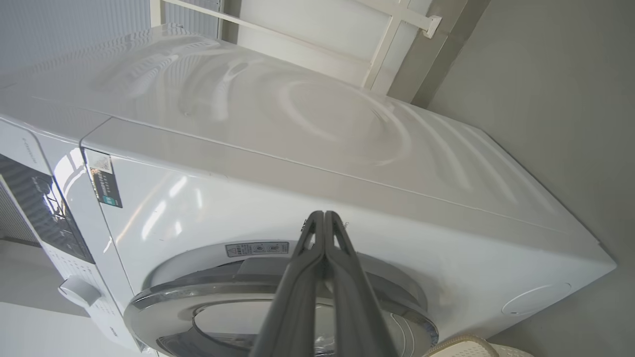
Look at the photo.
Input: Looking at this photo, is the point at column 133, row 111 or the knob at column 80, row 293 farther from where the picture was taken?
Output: knob at column 80, row 293
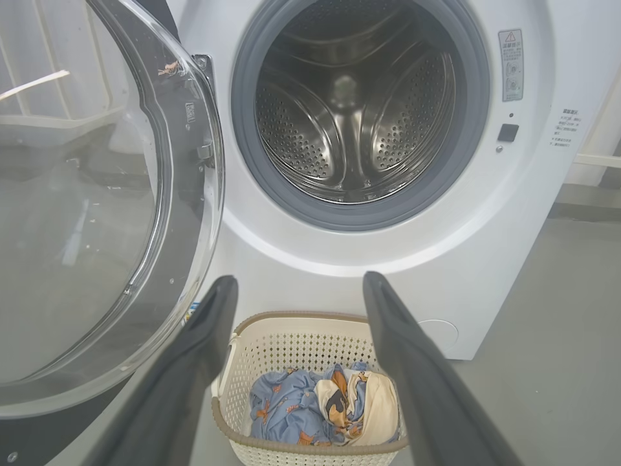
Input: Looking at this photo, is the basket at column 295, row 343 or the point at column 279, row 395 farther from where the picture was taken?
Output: basket at column 295, row 343
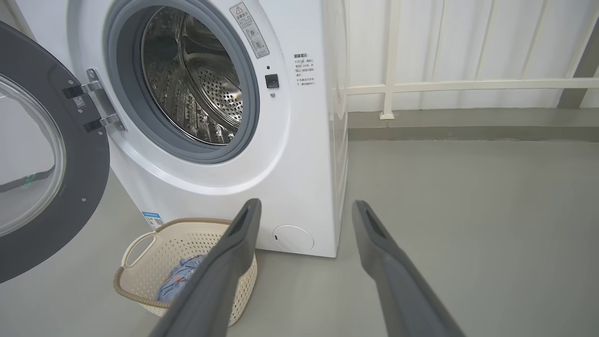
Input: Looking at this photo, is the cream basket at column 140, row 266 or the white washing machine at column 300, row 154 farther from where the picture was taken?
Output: cream basket
